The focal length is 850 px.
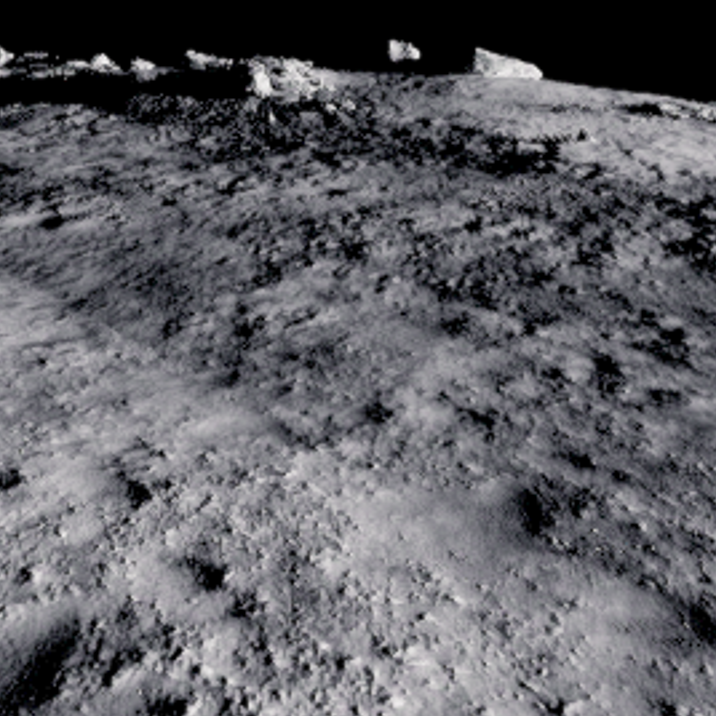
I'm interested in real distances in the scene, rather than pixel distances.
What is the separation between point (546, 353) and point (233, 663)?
8.07 metres

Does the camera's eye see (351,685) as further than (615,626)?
No

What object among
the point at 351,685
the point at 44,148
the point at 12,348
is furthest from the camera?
the point at 44,148

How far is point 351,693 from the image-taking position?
463 cm

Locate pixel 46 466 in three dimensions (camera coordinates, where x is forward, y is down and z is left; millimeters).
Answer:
(6828, 866, 2556)

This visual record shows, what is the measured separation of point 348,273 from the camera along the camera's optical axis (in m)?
15.5

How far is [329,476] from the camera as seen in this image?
7.47 m

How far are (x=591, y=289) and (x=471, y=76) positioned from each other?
4714 cm

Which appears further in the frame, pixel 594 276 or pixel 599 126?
pixel 599 126

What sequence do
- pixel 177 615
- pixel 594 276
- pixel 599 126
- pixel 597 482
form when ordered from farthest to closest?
pixel 599 126 > pixel 594 276 > pixel 597 482 > pixel 177 615

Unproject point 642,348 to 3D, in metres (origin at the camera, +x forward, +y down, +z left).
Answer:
(12.66, -0.22, -3.84)

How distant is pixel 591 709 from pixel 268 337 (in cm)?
787

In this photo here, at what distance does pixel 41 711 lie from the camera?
13.4 ft

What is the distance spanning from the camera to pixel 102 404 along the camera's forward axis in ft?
28.4

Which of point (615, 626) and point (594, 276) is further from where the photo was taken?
point (594, 276)

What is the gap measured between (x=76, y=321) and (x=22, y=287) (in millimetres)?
2351

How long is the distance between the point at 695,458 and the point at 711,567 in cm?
226

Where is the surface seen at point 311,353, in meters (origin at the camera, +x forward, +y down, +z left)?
(11.32, -0.10, 0.67)

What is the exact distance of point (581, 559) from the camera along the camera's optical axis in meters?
6.51

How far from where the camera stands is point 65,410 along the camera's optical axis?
27.4 feet

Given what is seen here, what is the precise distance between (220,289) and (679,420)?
7244 millimetres

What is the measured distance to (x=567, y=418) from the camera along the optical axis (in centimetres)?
959

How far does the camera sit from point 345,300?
1400 centimetres
